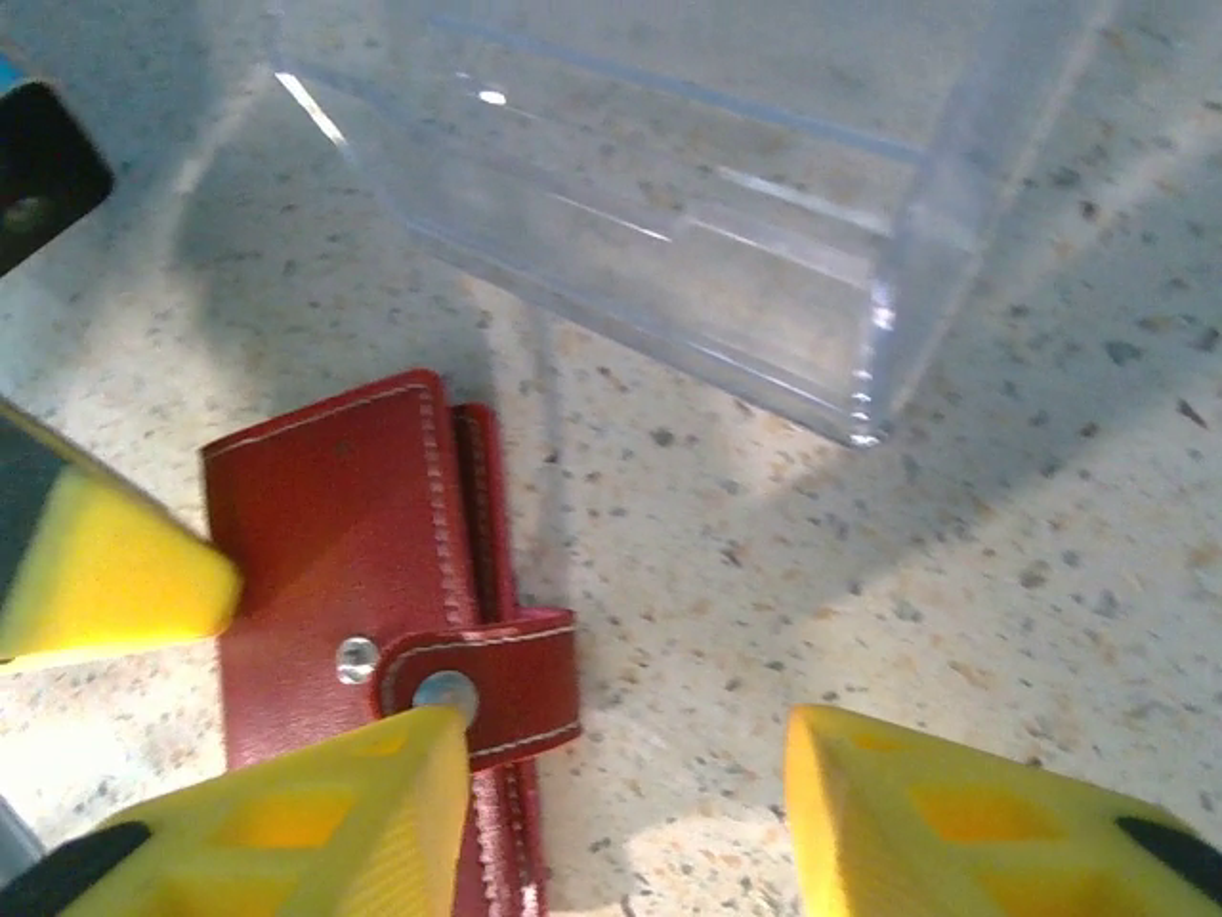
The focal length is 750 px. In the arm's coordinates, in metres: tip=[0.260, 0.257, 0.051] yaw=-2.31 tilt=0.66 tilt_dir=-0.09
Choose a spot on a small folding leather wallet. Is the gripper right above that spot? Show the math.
Small folding leather wallet: at (358, 516)
Where the gripper would land: (723, 675)
Offset right in the image ~ -0.066 m
Offset up in the image ~ 0.028 m
Image right, in the arm's axes = (cos(yaw), sin(yaw)) = (cos(-2.31), sin(-2.31)) = (-0.674, -0.739)
Image up, in the arm's axes = (-sin(yaw), cos(yaw)) = (0.739, -0.674)
Move = offset right * image right + offset up * image up = -0.066 * (-0.674, -0.739) + 0.028 * (0.739, -0.674) = (0.065, 0.030) m
Goal = tip + move = (0.260, 0.257) + (0.065, 0.030) = (0.325, 0.287) m
Length of the move = sqrt(0.065**2 + 0.030**2) = 0.072 m
Lined up (within 0.02 m)? 0.072 >= 0.02, so no
